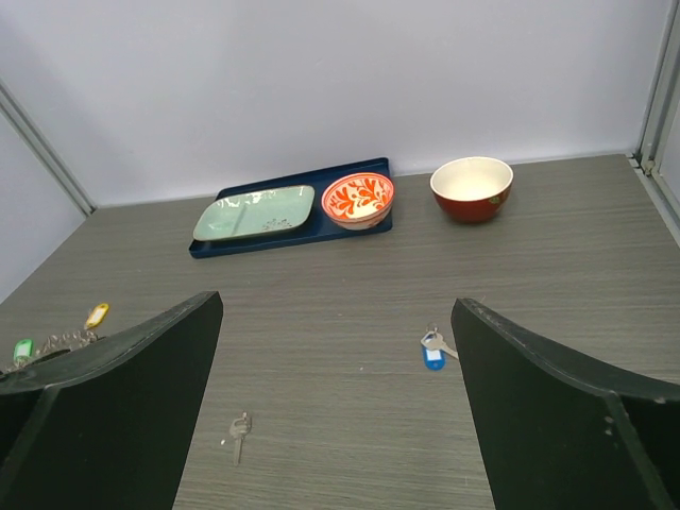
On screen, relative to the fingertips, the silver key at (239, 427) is lower.
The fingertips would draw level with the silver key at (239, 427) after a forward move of 0.065 m.
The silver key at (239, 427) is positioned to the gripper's left.
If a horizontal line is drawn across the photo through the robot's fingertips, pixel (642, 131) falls above it.
